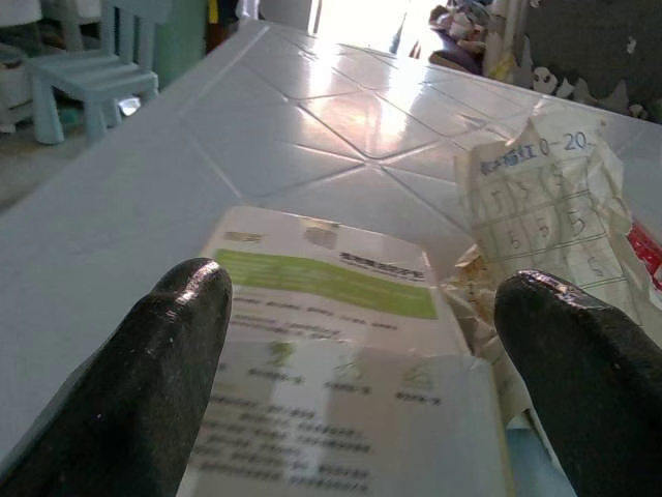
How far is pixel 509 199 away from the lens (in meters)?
0.175

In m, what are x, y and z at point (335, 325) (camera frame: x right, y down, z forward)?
(0.001, 0.026, 0.139)

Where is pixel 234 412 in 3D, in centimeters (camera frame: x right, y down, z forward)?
(-2.5, 4.2, 10.7)

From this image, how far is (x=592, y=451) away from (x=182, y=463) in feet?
0.228

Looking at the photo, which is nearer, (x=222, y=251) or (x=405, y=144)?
(x=222, y=251)

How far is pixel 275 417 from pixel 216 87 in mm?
311

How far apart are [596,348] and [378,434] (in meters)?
0.063

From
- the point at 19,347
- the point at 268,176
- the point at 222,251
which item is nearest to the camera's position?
the point at 19,347

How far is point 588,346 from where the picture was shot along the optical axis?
0.234 feet

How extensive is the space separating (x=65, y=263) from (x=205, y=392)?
10.9 cm

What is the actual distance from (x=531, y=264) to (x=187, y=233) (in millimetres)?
144

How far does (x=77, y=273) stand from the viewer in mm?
155

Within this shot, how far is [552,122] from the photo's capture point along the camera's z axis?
0.557 ft

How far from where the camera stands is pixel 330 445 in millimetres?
107

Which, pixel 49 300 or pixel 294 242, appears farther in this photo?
pixel 294 242

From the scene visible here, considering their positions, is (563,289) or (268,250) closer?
(563,289)

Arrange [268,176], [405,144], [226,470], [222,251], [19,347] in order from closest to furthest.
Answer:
[226,470]
[19,347]
[222,251]
[268,176]
[405,144]

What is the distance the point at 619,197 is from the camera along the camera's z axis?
161 mm

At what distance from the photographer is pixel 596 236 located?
0.157 metres

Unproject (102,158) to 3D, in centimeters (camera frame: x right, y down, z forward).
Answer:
(-12.3, -4.8, 22.6)

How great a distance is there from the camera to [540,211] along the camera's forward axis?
0.167 meters

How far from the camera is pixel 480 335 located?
0.152 metres

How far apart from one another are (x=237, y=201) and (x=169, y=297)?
0.148 meters
